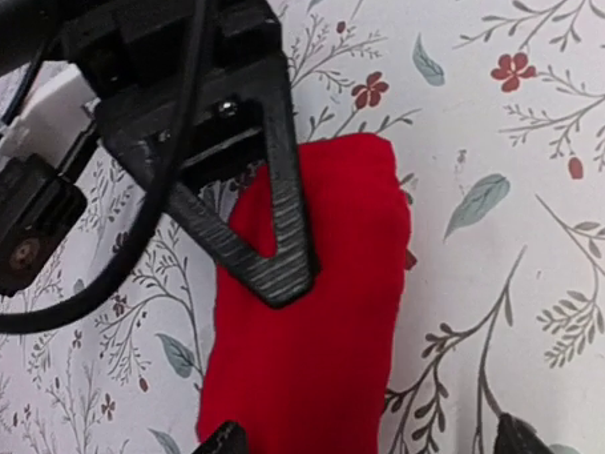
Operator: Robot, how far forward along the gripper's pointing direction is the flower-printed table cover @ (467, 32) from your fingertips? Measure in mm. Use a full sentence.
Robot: Counting only the direction the gripper points, the flower-printed table cover @ (467, 32) is ahead of the jaw tips by 139 mm.
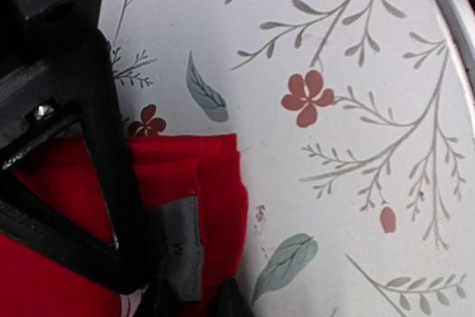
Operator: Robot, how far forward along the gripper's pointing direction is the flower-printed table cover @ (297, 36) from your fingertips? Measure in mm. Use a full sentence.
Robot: Counting only the direction the gripper points, the flower-printed table cover @ (297, 36) is ahead of the jaw tips by 47 mm.
